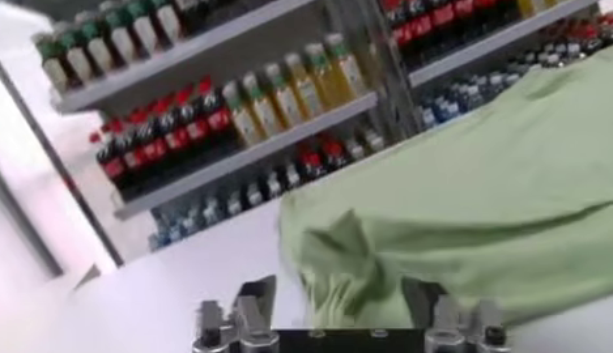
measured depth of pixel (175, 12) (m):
1.29
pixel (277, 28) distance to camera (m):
1.56
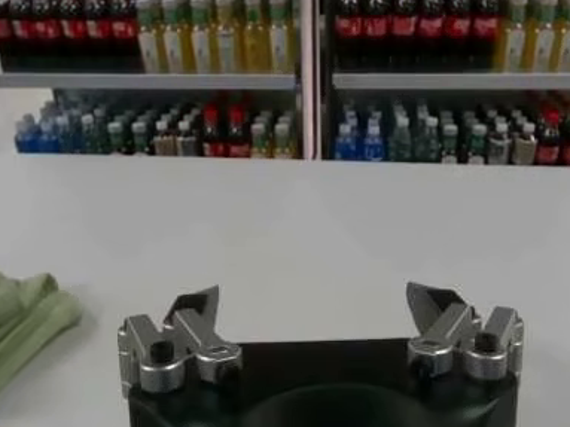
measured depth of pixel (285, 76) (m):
1.35
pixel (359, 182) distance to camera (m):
0.55
